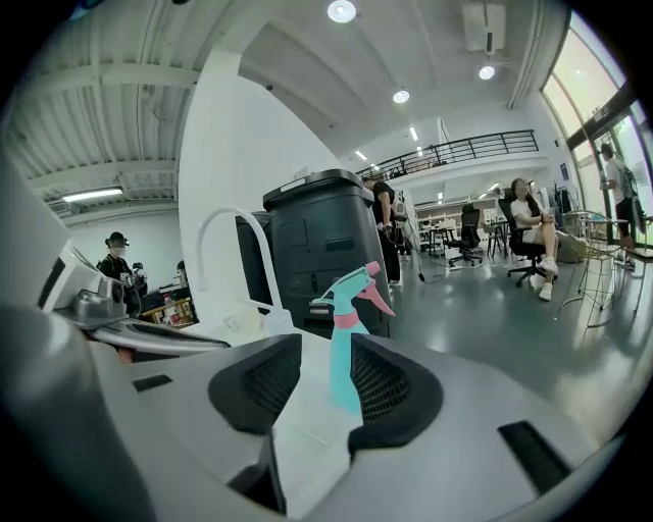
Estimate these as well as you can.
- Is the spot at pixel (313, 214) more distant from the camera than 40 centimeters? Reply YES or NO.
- YES
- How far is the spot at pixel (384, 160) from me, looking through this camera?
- 495.9 centimeters
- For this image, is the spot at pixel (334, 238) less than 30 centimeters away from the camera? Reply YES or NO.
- NO
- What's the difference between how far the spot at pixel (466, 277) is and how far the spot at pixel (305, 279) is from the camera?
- 106.1 centimeters
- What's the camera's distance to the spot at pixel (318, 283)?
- 69.8 centimeters
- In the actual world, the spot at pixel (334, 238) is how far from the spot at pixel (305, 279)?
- 24.3 centimeters
